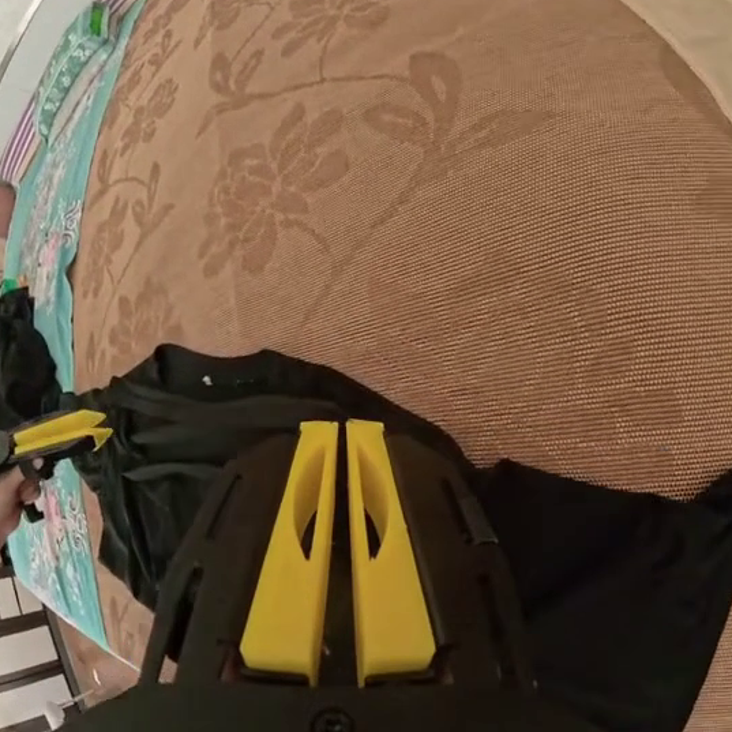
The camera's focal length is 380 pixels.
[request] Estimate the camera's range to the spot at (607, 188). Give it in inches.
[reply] 6.8
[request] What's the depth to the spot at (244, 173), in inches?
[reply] 13.1
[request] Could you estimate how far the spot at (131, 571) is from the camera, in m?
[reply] 0.354
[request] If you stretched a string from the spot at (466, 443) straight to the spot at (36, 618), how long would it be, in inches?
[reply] 160.9
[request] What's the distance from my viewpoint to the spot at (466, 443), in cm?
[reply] 20.4
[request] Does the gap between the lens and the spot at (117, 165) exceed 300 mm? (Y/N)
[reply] Y
